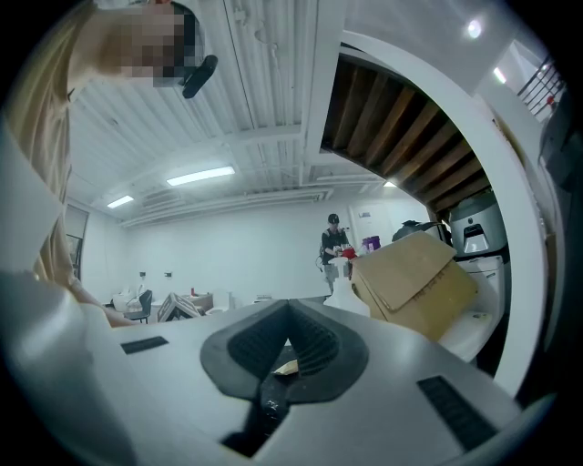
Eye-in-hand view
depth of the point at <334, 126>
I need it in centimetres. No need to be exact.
156cm
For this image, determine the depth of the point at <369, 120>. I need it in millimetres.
1188mm
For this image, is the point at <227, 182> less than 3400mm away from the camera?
Yes
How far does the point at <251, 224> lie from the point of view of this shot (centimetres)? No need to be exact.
304cm
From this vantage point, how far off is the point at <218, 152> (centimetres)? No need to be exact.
186cm
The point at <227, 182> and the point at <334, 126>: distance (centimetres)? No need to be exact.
228cm
